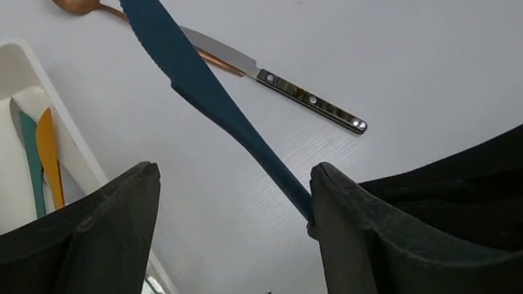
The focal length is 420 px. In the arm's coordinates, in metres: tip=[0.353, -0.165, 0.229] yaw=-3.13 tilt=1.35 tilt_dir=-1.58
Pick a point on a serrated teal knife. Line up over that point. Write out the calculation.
Serrated teal knife: pixel (168, 46)
Where the gripper would land: (234, 168)
Error right in the image ≈ -0.021 m
Error up in the image ≈ 0.017 m
Image right, in the arm's axes = (cos(yaw), sin(yaw)) = (cos(-3.13), sin(-3.13)) = (-1.000, -0.012)
Image up, in the arm's axes = (-sin(yaw), cos(yaw)) = (0.012, -1.000)
Move = error right × image right + error up × image up = -0.021 × (-1.000, -0.012) + 0.017 × (0.012, -1.000) = (0.021, -0.017) m
Target = tip + move = (0.353, -0.165) + (0.021, -0.017) = (0.374, -0.182) m
Distance to move = √(0.021² + (-0.017)²) = 0.027 m
Lined up already (within 0.02 m)? 0.027 ≥ 0.02, so no
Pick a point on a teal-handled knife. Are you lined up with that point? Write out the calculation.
Teal-handled knife: pixel (25, 125)
Where the gripper would land: (234, 168)
Error right in the image ≈ -0.167 m
Error up in the image ≈ 0.104 m
Image right, in the arm's axes = (cos(yaw), sin(yaw)) = (cos(-3.13), sin(-3.13)) = (-1.000, -0.012)
Image up, in the arm's axes = (-sin(yaw), cos(yaw)) = (0.012, -1.000)
Move = error right × image right + error up × image up = -0.167 × (-1.000, -0.012) + 0.104 × (0.012, -1.000) = (0.168, -0.102) m
Target = tip + move = (0.353, -0.165) + (0.168, -0.102) = (0.521, -0.267) m
Distance to move = √(0.168² + (-0.102)²) = 0.197 m
Lined up (within 0.02 m)? 0.197 ≥ 0.02, so no
